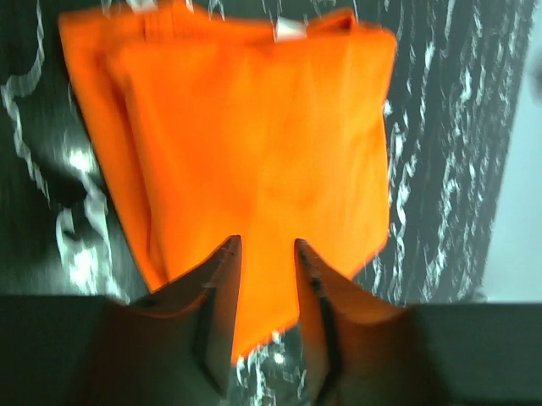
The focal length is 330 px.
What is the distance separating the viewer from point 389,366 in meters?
0.039

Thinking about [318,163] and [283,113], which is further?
[318,163]

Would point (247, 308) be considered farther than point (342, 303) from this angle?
Yes

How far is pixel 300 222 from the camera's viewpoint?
22.7cm

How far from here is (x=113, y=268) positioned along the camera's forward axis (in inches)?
7.16

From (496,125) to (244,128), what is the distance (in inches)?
22.17

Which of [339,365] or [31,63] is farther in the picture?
[31,63]

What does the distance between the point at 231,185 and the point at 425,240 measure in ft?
1.172

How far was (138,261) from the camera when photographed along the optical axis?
173mm

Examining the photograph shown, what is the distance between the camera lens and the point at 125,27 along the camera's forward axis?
0.510ft

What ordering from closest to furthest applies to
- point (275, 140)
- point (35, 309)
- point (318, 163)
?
point (35, 309) < point (275, 140) < point (318, 163)

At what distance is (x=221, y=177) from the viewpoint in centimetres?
18.5

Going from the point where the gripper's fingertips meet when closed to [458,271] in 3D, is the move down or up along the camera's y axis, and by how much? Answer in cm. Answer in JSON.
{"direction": "down", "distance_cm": 9.4}

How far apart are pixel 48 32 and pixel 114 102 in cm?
3.9

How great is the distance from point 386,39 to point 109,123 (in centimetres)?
21.7

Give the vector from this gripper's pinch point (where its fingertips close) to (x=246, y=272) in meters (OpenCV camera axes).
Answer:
(-0.014, 0.023, 0.059)

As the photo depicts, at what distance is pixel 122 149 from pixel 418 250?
40.3 centimetres

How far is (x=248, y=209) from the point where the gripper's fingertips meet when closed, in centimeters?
5.4

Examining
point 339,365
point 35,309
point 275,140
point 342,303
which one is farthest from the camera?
point 275,140

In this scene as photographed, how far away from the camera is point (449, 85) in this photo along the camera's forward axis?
16.38 inches

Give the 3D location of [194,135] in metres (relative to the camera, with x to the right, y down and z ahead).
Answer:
(-0.041, -0.037, 0.171)

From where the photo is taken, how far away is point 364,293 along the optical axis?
0.291 ft

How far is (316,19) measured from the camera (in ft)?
0.813

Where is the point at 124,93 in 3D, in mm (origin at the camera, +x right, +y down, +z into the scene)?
(-69, -53, 153)

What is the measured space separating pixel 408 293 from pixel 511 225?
40.0cm

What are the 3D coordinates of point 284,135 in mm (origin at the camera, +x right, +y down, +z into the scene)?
(7, -44, 207)

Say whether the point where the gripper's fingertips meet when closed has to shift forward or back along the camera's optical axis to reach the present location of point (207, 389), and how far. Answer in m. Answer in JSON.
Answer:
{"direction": "back", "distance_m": 0.076}
